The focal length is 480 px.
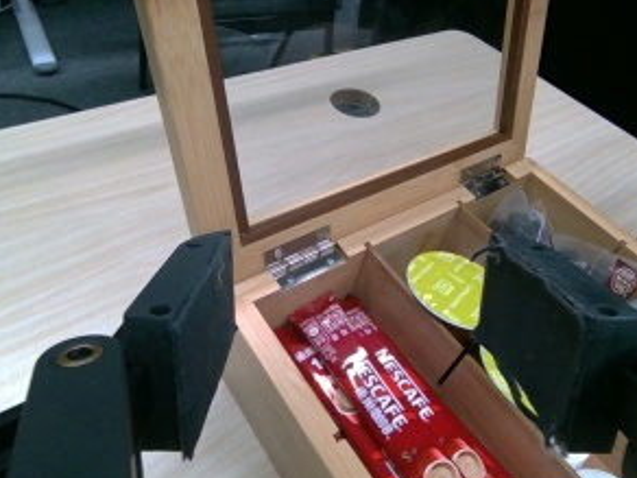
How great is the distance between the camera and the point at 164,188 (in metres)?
0.35

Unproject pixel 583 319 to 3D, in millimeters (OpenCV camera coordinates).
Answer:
(40, 12, 71)

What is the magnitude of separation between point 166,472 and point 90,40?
1.77 metres

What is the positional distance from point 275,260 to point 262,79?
0.08 metres

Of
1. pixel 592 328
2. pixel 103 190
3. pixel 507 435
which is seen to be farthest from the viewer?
pixel 103 190

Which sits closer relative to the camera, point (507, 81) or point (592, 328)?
point (592, 328)

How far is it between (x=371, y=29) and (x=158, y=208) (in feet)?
0.63

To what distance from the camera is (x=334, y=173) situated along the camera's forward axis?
237mm

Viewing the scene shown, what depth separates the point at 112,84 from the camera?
1.49 metres

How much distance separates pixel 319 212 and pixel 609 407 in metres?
0.17

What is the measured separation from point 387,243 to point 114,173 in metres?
0.22

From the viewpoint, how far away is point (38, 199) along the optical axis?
1.070 feet

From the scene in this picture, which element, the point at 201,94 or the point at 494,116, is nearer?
the point at 201,94

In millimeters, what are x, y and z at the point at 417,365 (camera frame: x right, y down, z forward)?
(50, 63, 236)

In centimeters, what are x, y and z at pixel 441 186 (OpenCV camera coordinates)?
(7.2, -3.0, 27.5)

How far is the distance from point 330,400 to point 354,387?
13 mm

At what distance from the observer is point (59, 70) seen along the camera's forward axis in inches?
58.67

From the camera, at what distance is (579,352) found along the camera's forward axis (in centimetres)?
7.1

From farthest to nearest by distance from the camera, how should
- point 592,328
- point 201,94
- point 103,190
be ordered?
point 103,190 > point 201,94 > point 592,328

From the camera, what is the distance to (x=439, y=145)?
0.902 feet

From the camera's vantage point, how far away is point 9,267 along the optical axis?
288 millimetres

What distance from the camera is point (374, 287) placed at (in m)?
0.24
